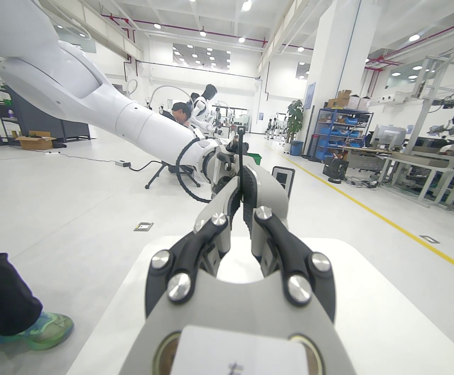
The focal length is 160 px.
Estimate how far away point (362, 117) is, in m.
4.174
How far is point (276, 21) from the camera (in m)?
5.072
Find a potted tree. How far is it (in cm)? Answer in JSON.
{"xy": [295, 109], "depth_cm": 500.7}
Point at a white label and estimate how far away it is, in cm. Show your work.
Location: (205, 351)
Opposite edges: (177, 350), (304, 350)
Apparent span = 304 - 177 = 127 px
Actual span: about 3.5 cm
Depth = focal length * actual span / apparent span = 160 * 3.5 / 127 = 4.4 cm
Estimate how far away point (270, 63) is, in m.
6.440
